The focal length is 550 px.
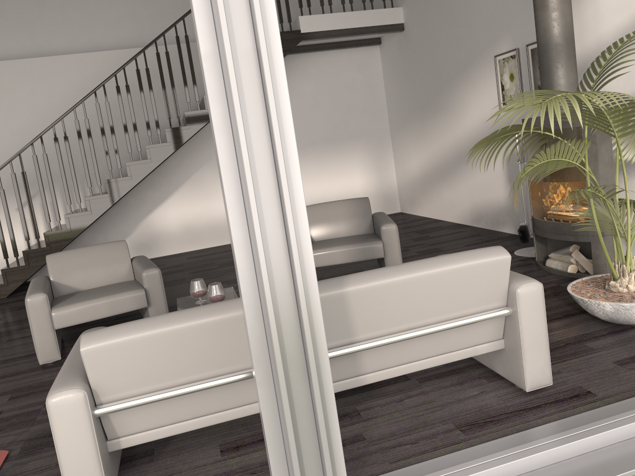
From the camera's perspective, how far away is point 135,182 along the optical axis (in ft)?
22.9

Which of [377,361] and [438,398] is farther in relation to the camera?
[438,398]

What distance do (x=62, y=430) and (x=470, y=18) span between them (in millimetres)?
5738

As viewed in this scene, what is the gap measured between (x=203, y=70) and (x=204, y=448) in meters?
1.72

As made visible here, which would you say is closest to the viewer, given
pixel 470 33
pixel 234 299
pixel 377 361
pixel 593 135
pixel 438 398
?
pixel 234 299

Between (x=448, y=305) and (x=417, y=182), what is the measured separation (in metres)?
5.92

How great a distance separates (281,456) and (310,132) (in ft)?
23.1

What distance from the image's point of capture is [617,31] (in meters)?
4.24

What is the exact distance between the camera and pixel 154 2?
872cm

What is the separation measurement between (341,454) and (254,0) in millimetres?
1405

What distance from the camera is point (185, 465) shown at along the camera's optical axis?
237 centimetres

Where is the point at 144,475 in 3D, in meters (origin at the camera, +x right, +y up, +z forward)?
(-0.74, -1.10, 2.34)

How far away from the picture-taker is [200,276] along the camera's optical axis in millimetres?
6250

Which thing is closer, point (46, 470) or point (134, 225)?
point (46, 470)

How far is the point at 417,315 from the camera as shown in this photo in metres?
2.38

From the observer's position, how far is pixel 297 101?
8.44 m

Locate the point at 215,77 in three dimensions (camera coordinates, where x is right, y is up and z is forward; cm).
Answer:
(-30, 41, 163)

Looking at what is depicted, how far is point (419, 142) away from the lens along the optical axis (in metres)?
7.90

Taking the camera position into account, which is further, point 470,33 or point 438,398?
point 470,33

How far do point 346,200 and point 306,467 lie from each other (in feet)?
12.2

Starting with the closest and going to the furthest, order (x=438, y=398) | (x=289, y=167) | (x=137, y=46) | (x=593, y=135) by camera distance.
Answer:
(x=289, y=167)
(x=438, y=398)
(x=593, y=135)
(x=137, y=46)

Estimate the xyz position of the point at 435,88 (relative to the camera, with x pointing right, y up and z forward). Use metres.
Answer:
(1.54, 1.67, 7.17)

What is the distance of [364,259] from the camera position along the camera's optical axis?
459cm
